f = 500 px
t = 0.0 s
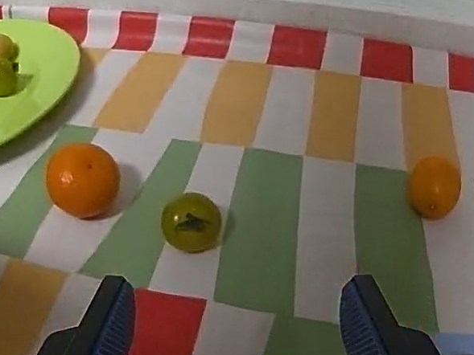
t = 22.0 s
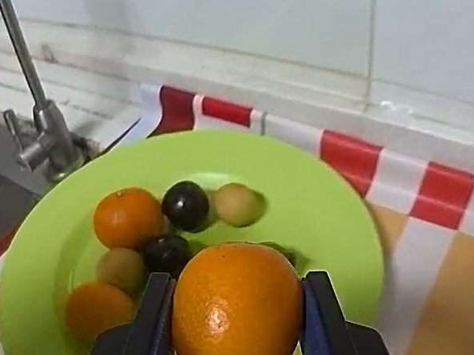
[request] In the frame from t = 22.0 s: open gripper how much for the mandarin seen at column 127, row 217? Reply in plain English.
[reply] The physical width of the mandarin seen at column 127, row 217 comes out to 4.2 centimeters.
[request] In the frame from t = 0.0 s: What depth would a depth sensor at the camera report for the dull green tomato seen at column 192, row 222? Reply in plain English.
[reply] By my estimate, the dull green tomato seen at column 192, row 222 is 23.2 centimeters from the camera.
